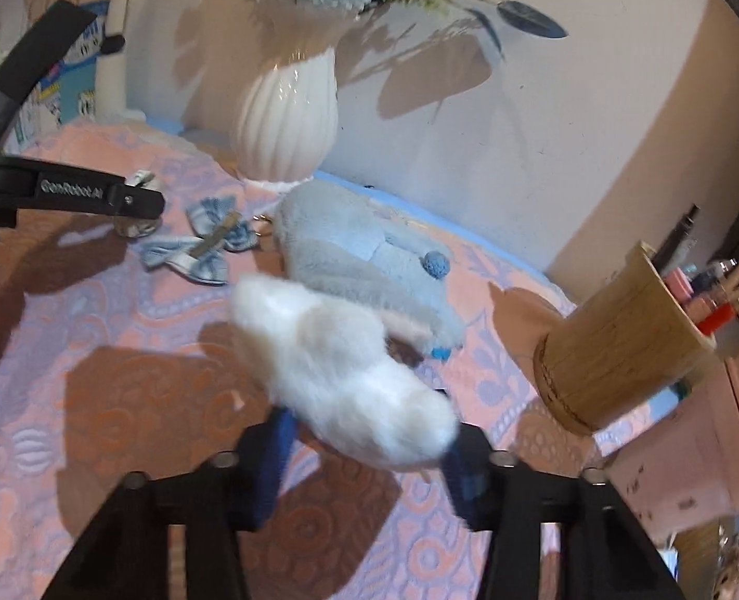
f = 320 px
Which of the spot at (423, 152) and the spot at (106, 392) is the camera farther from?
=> The spot at (423, 152).
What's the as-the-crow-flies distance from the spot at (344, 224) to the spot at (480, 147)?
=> About 8.2 inches.
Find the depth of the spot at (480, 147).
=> About 11.0 inches.
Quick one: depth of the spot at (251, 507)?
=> About 2.4 inches.
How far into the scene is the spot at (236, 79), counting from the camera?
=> About 11.2 inches.
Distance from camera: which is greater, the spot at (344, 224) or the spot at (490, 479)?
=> The spot at (344, 224).
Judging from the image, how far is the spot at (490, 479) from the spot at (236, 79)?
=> About 16.3 inches.
